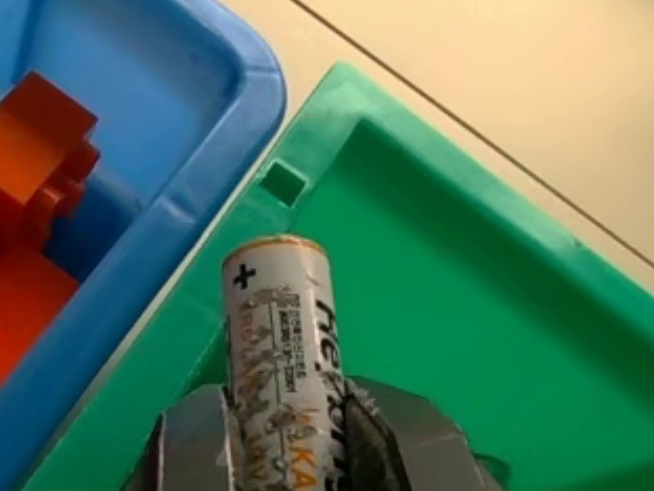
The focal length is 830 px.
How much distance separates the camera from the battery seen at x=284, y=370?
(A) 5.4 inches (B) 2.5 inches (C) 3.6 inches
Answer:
C
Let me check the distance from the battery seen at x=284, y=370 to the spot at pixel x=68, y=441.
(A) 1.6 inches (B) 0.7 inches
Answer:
A
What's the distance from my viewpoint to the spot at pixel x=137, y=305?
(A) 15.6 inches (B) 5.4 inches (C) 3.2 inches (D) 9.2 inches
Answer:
B
